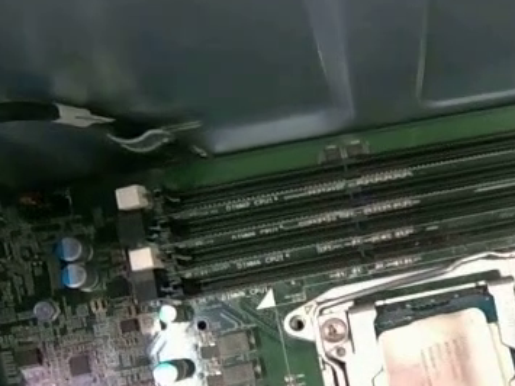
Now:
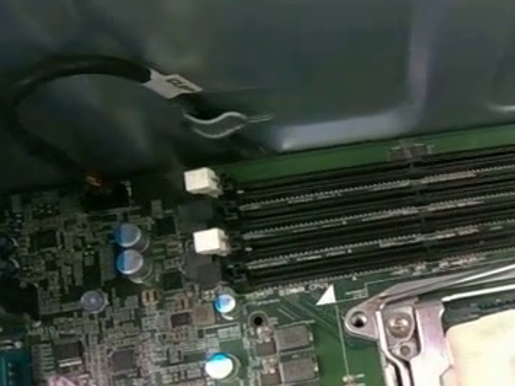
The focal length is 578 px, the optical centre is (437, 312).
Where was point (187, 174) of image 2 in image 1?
[118, 192]
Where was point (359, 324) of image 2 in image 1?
[297, 327]
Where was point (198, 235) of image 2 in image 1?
[132, 254]
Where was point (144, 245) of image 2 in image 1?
[87, 257]
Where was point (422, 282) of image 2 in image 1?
[358, 286]
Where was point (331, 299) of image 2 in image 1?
[271, 303]
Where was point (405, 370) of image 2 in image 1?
[341, 372]
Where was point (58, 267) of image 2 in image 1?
[10, 278]
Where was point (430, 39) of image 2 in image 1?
[341, 60]
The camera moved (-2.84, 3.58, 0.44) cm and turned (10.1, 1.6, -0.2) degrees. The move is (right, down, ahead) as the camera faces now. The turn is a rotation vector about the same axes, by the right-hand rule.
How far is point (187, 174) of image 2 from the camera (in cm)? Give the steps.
In image 1: (118, 192)
Lens distortion: small
With the camera's turn undone = (118, 192) rotated by (-10.1, -1.6, 0.2) degrees = (104, 293)
Shift in y = 293 - 174 = 119 px
Pixels from centre = 293 - 312 = -19 px
Depth = (focal length * move down - pixels from centre * move ahead) / shift = (578 * 3.58 - (-19) * 0.44) / 119 = (2069.24 - (-8.36)) / 119 = 2077.6 / 119 = 17.5 cm
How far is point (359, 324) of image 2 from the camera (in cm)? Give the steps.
In image 1: (297, 327)
Lens distortion: small
With the camera's turn undone = (297, 327) rotated by (-10.1, -1.6, 0.2) degrees = (276, 430)
Shift in y = 430 - 324 = 106 px
Pixels from centre = 430 - 312 = 118 px
Depth = (focal length * move down - pixels from centre * move ahead) / shift = (578 * 3.58 - 118 * 0.44) / 106 = (2069.24 - 51.92) / 106 = 2017.32 / 106 = 19.0 cm
